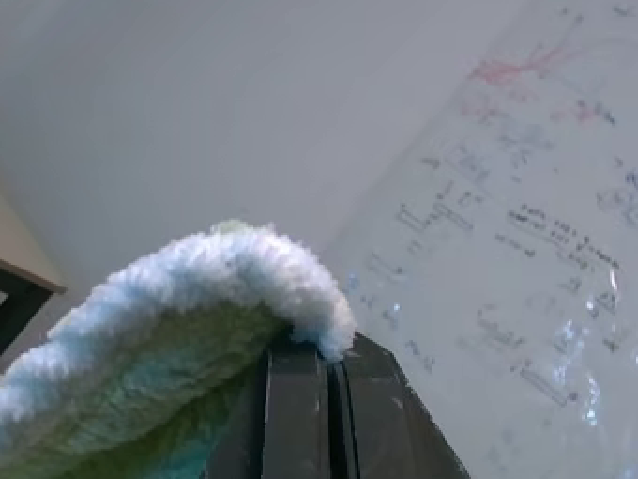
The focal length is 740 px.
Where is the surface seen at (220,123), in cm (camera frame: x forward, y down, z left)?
(179.5, -28.0, 24.0)

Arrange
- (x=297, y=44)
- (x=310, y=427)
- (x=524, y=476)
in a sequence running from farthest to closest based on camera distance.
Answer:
(x=297, y=44)
(x=524, y=476)
(x=310, y=427)

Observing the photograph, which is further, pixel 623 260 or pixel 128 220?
pixel 128 220

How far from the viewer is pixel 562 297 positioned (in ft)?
4.590

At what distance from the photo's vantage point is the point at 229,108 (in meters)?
1.795

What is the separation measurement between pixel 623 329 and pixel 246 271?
4.460ft

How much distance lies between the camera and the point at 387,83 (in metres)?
1.658

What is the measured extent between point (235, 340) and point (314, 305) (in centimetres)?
1.5

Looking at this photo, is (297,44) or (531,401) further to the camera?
(297,44)

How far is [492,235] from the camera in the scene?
1478mm

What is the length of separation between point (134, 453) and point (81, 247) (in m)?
1.830

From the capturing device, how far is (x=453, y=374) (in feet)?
4.679

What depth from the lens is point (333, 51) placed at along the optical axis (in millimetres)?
1733

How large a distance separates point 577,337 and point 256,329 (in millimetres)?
1349

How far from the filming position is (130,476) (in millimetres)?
123

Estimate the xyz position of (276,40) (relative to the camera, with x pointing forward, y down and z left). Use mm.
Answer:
(1797, -473, 104)

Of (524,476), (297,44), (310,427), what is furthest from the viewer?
(297,44)

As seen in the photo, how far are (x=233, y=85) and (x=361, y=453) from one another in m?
1.778

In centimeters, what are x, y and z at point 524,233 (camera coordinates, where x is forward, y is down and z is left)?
(145.7, -0.9, -38.8)

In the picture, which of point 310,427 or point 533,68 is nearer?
point 310,427

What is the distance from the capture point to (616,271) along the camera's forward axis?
1381 millimetres

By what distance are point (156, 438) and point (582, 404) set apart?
4.359ft

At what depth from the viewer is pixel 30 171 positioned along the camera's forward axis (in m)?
1.984
